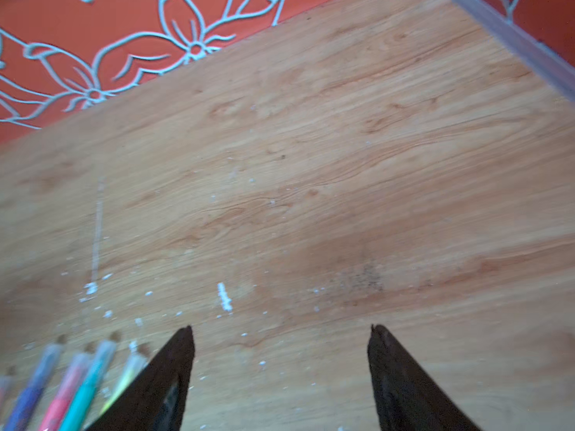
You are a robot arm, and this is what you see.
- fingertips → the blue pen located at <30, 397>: 12.7in
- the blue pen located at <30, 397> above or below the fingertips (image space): below
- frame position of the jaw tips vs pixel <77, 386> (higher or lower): higher
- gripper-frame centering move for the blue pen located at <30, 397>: left 9.6in and down 7.7in
